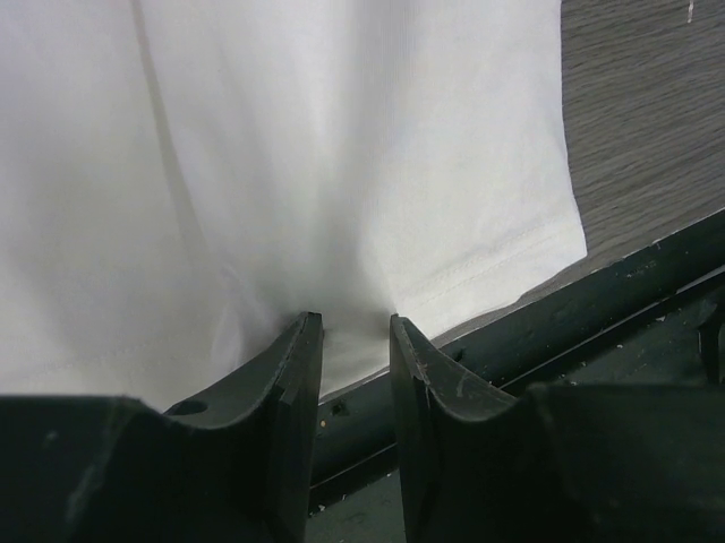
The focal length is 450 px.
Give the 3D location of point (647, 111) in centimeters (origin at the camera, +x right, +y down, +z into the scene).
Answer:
(12.4, -7.1, 19.2)

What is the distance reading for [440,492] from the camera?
0.215 ft

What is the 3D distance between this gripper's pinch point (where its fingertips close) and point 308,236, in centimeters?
3.4

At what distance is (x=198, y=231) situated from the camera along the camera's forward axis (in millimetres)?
138

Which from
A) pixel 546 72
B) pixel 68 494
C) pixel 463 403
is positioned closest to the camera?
pixel 68 494

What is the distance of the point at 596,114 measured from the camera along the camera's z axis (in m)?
0.182

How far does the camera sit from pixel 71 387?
133 millimetres

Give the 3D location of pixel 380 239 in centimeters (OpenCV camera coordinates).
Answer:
(0.6, -1.2, 15.7)

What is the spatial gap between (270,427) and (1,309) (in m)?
0.100

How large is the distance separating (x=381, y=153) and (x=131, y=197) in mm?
79

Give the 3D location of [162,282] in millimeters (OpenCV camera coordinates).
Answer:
(-63, 3, 138)

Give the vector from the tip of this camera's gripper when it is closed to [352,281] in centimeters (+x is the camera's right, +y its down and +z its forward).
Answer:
(0.0, -1.6, 0.8)

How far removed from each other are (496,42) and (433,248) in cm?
7.5

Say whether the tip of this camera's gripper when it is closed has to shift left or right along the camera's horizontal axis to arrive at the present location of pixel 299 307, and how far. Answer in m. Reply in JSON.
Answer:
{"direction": "left", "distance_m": 0.019}

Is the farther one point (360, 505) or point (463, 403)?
point (360, 505)

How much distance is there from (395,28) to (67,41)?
93mm

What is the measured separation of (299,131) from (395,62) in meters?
0.039

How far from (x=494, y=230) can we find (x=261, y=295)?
0.092 m

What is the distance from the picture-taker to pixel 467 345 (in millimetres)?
201

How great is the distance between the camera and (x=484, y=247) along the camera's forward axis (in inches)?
6.82

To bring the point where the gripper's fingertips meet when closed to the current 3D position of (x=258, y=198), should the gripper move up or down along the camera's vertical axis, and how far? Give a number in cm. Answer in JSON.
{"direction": "up", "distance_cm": 4.2}

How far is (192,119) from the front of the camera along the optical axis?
0.424 feet

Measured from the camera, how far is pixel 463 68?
15.2cm

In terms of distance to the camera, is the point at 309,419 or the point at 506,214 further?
the point at 506,214

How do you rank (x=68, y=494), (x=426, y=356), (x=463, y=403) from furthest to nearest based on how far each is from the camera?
(x=426, y=356), (x=463, y=403), (x=68, y=494)

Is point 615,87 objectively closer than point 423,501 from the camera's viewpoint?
No

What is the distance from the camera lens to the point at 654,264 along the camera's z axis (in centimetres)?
24.1
